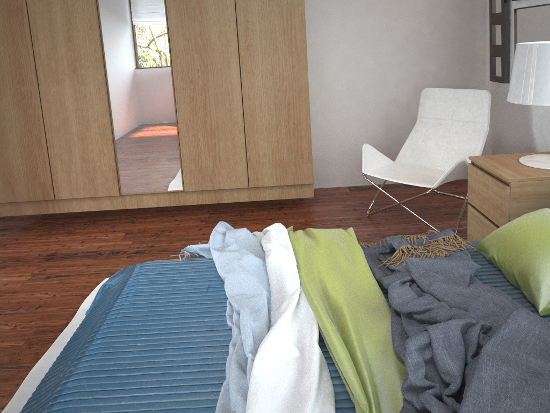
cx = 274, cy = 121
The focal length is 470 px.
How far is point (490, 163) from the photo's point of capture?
7.72ft

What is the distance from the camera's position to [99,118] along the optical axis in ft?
10.1

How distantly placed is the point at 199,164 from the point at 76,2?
4.26 feet

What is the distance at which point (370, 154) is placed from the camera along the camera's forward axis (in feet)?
10.2

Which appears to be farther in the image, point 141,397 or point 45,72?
point 45,72

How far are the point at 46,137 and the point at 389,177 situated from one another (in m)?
2.25

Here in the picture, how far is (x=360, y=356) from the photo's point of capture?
3.90 ft

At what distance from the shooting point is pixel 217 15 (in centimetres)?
299

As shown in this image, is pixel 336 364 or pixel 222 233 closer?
pixel 336 364

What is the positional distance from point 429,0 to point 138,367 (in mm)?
3166

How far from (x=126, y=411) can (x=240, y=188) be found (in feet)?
6.77

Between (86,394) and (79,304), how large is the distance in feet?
3.71

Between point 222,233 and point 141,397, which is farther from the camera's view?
point 222,233

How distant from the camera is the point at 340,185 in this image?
3792 millimetres

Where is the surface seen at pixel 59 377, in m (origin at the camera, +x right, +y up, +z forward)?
(-0.63, -0.74, 1.36)

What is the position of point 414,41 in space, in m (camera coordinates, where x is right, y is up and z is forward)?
(1.08, 0.61, 3.61)

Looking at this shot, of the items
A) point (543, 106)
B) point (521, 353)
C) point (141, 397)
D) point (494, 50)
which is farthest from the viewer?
point (494, 50)

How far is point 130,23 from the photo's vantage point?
3.01 m

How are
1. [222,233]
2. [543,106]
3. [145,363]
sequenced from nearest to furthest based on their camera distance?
[145,363] < [222,233] < [543,106]

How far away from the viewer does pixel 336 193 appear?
3.64 m

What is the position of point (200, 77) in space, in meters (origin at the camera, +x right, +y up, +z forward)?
(-0.49, 0.28, 3.05)

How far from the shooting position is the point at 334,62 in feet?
11.9

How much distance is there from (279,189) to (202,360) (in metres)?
1.90
